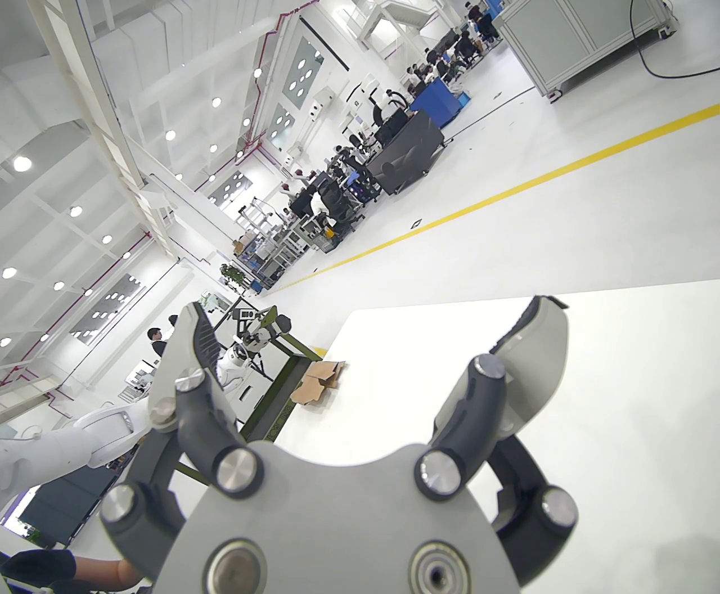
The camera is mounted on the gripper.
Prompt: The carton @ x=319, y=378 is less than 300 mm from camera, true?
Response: No.

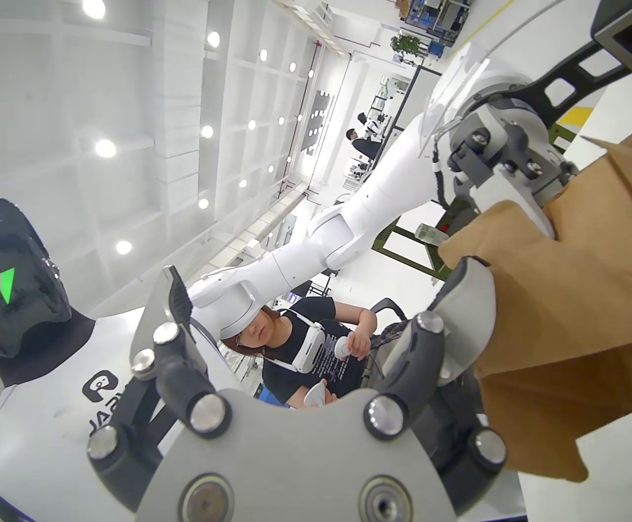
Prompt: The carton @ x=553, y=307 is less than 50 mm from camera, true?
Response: No.

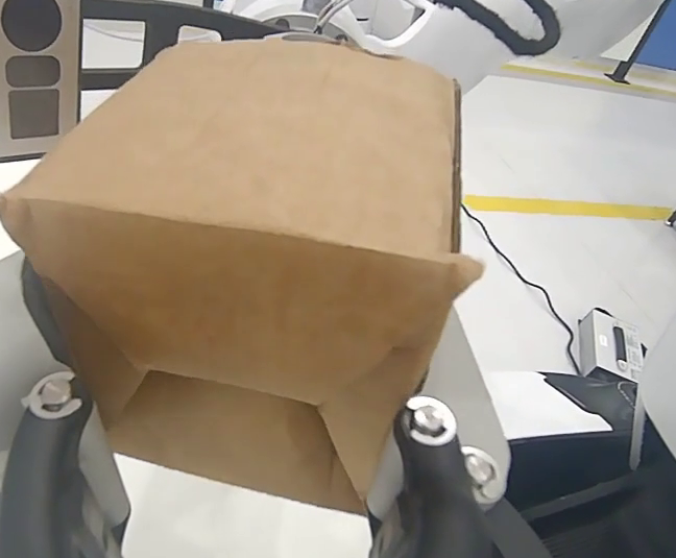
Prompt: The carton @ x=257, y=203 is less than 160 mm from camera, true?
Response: Yes.

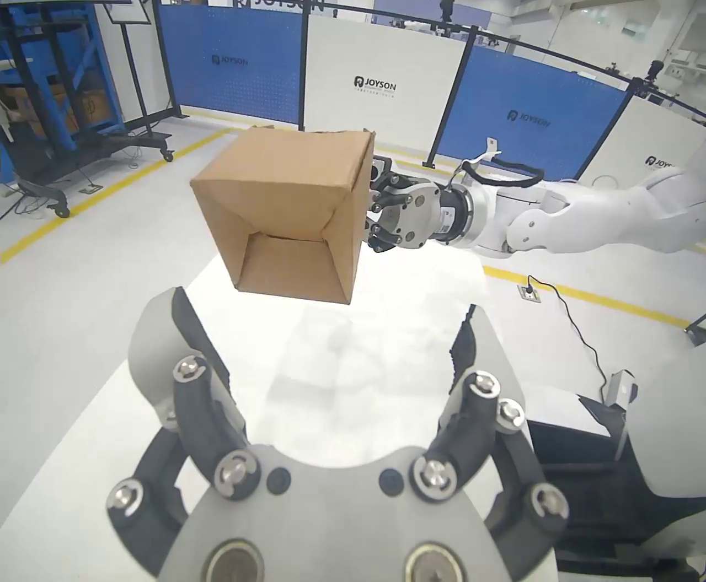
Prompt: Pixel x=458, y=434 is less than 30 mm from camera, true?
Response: No.

